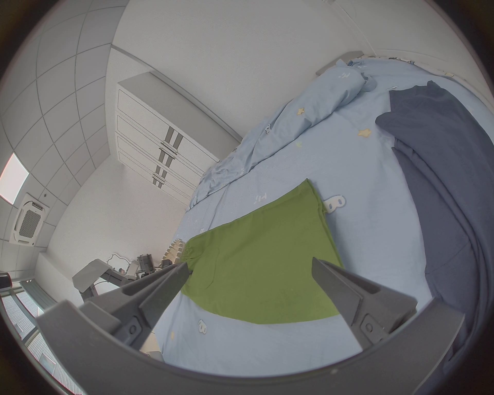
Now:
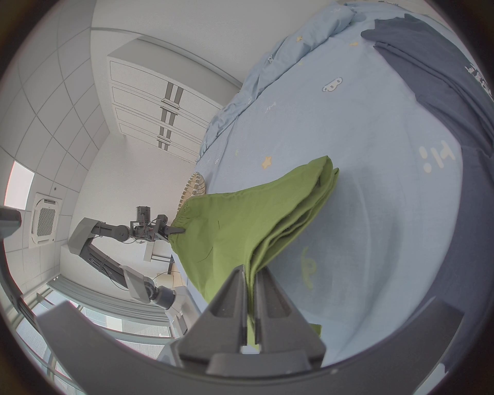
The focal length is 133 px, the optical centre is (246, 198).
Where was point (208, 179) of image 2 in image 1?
hidden
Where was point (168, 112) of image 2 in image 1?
[166, 154]
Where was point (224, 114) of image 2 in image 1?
[216, 176]
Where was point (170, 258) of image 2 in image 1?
hidden
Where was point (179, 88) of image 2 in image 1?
[179, 134]
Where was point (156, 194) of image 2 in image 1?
[143, 228]
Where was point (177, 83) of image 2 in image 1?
[178, 130]
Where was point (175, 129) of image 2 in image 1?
[171, 171]
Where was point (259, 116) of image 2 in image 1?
[248, 202]
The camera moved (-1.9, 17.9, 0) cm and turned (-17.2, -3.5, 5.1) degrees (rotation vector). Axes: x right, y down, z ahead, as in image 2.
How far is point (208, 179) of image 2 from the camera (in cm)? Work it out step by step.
Match in image 1: hidden, so can't triangulate
Estimated depth ≈ 69.3 cm
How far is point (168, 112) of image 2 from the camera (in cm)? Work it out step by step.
Match in image 1: (166, 154)
Lens distortion: too large to triangulate
Estimated depth ≈ 134.1 cm
